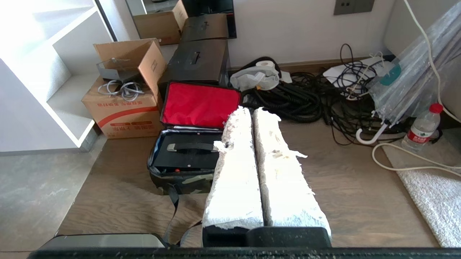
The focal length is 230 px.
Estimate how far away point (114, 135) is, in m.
1.074
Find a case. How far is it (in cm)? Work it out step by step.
Pixel: (199, 104)
Opposite edges: (177, 193), (206, 84)
Size in pixels = √((206 - 177)² + (193 - 84)²) = 113 px
Actual size ≈ 41.9 cm
Distance from the camera = focal length × actual size / size in pixels = 230 × 41.9 / 113 = 85.3 cm
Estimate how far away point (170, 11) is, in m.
1.129
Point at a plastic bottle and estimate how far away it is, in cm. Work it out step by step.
Pixel: (425, 125)
Opposite edges: (408, 150), (439, 104)
Size in pixels = √((439 - 408)² + (150 - 104)²) = 55 px
Actual size ≈ 20.0 cm
Distance from the camera = focal length × actual size / size in pixels = 230 × 20.0 / 55 = 83.6 cm
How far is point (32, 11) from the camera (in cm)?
108.2
